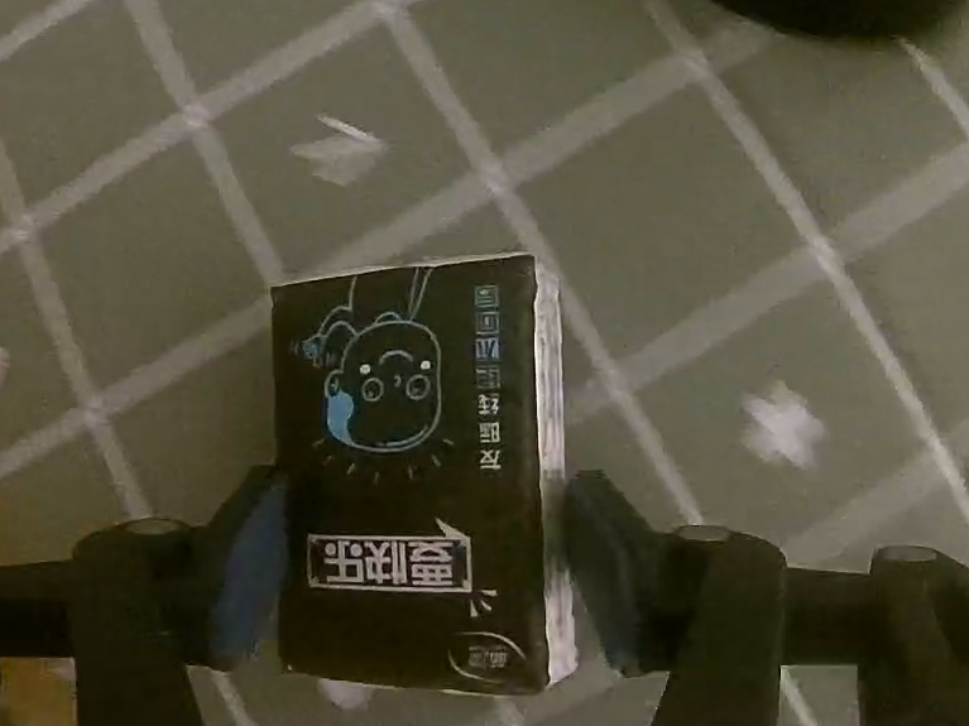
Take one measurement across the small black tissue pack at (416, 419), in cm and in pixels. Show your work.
Physical size: about 6.1 cm
Endpoints: (412, 266), (424, 689)
Size in pixels = sqrt((424 - 412)^2 + (689 - 266)^2) = 423 px
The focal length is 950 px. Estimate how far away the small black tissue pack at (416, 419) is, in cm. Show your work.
Depth = focal length * physical size / size in pixels = 950 * 6.1 / 423 = 13.7 cm
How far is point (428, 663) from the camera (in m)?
0.125
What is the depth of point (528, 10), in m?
0.202
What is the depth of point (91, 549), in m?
0.091
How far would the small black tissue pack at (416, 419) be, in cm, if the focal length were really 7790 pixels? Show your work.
Depth = focal length * physical size / size in pixels = 7790 * 6.1 / 423 = 112.3 cm
